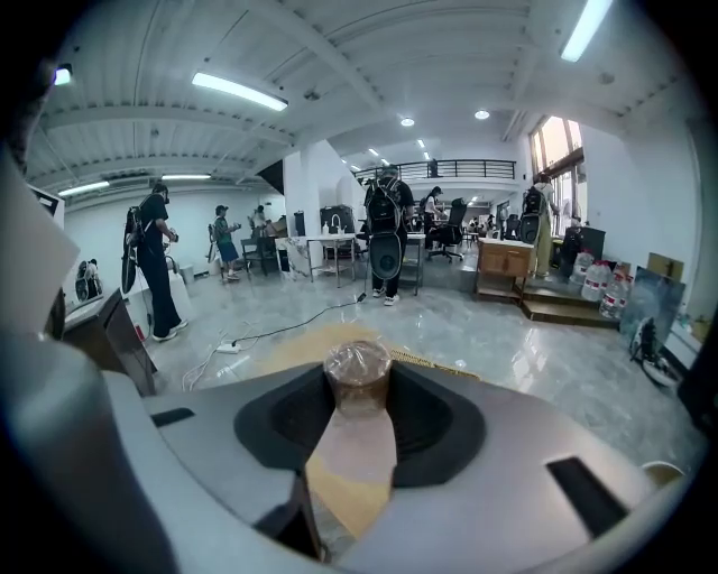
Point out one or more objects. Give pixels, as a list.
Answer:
- container (356, 378)

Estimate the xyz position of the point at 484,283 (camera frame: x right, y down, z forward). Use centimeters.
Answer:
(169.4, 0.8, 202.9)

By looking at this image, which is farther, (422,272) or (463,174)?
(463,174)

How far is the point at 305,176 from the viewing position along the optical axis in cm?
293.4

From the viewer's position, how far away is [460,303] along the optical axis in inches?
77.82

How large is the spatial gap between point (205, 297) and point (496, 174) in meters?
10.619

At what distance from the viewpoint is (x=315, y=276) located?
3.376 metres

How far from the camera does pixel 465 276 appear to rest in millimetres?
2308

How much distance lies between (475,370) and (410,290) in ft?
5.122

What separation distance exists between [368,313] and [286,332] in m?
0.895

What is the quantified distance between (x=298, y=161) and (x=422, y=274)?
368.1 cm

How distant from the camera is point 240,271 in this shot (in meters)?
4.165

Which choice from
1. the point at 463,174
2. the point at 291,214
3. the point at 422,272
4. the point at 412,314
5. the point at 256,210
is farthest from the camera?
the point at 463,174

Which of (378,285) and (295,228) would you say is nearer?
(378,285)

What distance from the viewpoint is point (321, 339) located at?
2.387 feet

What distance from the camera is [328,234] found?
2.870m

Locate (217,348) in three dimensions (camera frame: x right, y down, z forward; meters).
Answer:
(-1.353, 0.620, 1.258)

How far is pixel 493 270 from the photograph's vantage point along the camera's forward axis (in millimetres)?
1754
